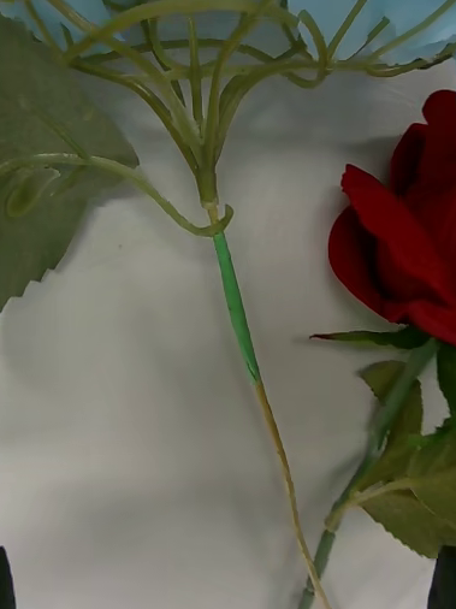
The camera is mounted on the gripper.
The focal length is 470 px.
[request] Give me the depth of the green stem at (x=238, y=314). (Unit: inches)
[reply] 5.6 in
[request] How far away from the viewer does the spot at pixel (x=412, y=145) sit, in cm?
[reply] 13.7 cm
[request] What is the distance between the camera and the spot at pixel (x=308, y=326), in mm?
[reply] 162 mm
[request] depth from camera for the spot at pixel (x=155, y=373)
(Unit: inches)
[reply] 6.0 in
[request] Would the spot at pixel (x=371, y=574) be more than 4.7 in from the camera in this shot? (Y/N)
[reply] Y
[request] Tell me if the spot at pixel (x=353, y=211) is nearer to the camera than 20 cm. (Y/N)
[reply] Y
